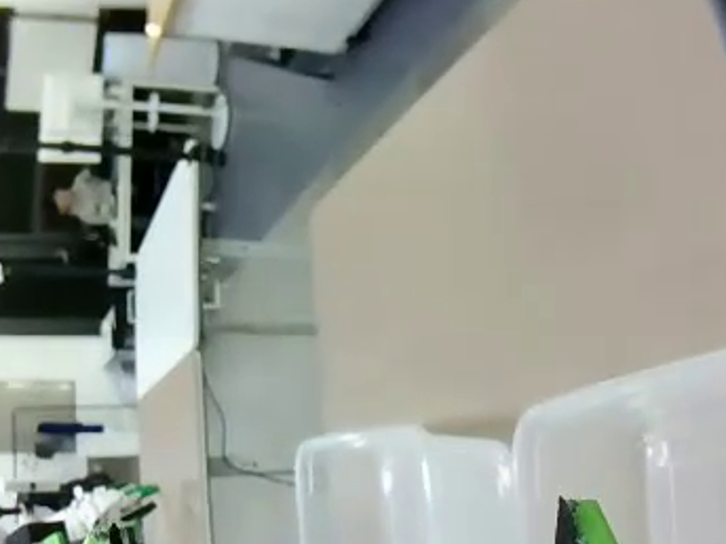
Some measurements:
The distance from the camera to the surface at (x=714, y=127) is 18 inches.
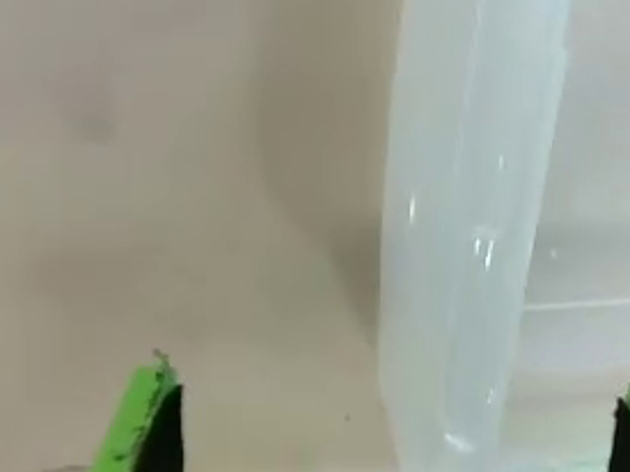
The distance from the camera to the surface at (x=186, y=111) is 7 inches.
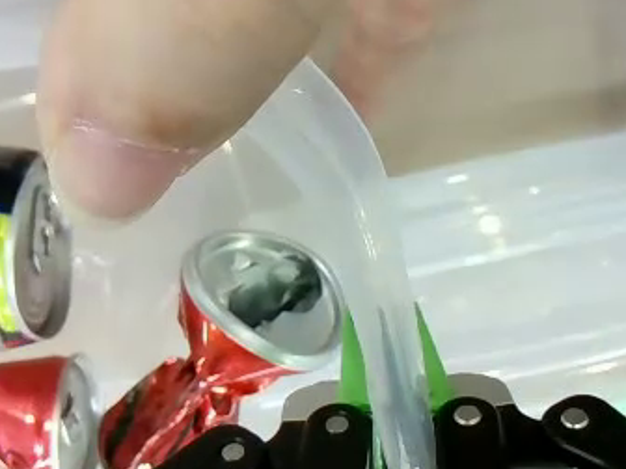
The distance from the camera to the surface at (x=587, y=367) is 16 inches.
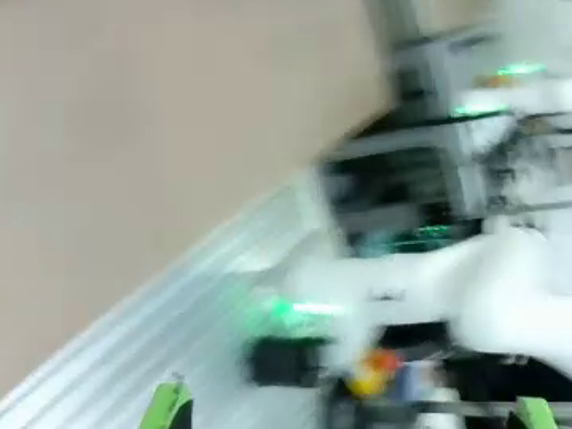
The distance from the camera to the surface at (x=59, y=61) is 19 inches.
